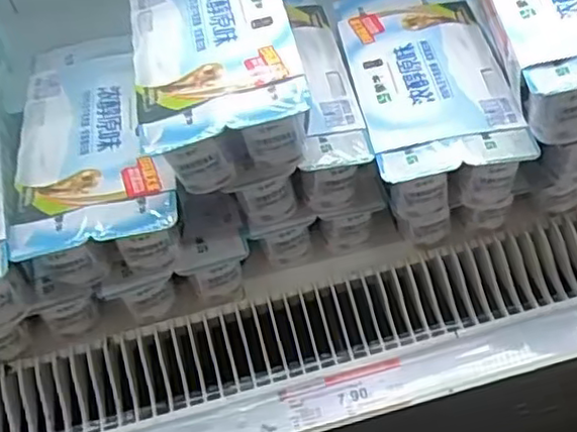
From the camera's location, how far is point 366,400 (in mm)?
538

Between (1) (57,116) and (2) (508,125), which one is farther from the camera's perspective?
(1) (57,116)

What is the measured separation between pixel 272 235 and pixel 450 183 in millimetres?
155

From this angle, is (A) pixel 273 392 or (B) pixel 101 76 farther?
(B) pixel 101 76

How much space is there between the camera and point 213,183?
1.695ft

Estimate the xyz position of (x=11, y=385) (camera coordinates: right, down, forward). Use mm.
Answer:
(-230, 141, 576)

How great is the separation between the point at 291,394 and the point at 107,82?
1.046 ft

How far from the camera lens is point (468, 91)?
0.557m

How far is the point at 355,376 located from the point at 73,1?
69.3 cm

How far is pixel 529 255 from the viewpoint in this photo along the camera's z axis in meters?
0.599

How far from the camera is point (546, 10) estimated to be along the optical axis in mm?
519

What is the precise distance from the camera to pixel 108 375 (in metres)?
0.572

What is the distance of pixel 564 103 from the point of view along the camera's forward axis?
0.468 metres

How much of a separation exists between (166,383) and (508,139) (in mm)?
346

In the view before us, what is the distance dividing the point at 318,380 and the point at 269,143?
20.2 centimetres

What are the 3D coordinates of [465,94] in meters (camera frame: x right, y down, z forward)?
(0.149, -0.102, 0.554)

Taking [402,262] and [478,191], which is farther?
[402,262]

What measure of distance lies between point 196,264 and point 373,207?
15.6cm

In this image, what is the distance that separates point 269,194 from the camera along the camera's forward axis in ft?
1.770

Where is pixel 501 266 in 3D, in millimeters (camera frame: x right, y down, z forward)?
(195, 47, 598)

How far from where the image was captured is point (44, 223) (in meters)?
0.522
